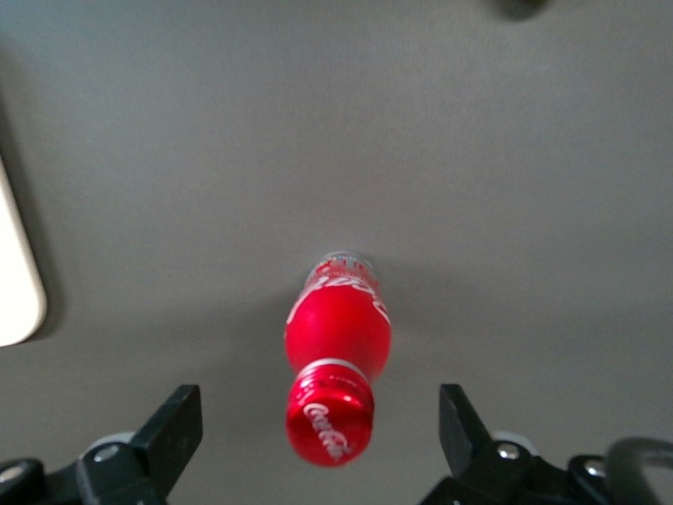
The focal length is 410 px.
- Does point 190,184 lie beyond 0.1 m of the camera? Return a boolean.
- true
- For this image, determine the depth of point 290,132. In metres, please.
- 0.29 m
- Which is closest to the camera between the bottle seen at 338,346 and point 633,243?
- the bottle seen at 338,346
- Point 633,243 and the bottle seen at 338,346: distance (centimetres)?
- 26 cm
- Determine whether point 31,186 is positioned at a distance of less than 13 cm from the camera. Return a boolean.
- false
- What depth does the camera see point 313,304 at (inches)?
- 8 in
